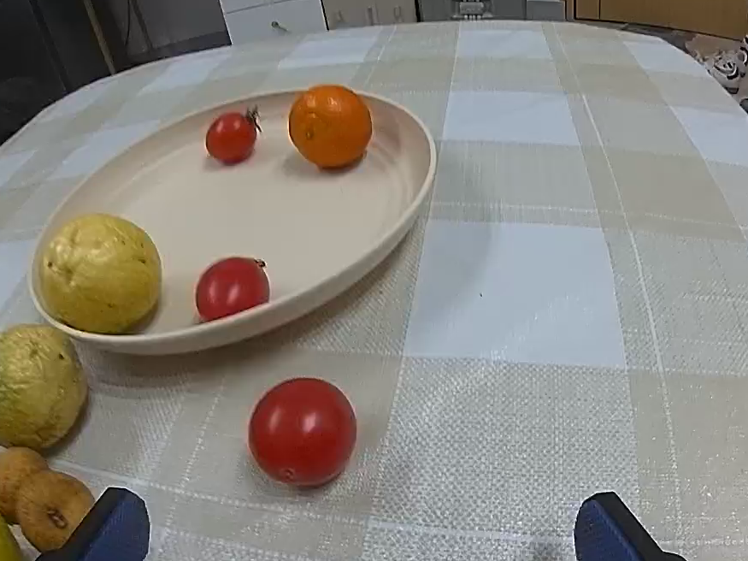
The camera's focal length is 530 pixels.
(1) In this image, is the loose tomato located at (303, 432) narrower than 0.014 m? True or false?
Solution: False
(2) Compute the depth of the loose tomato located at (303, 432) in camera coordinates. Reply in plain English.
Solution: Along the camera's viewing axis, the loose tomato located at (303, 432) is 134 mm out.
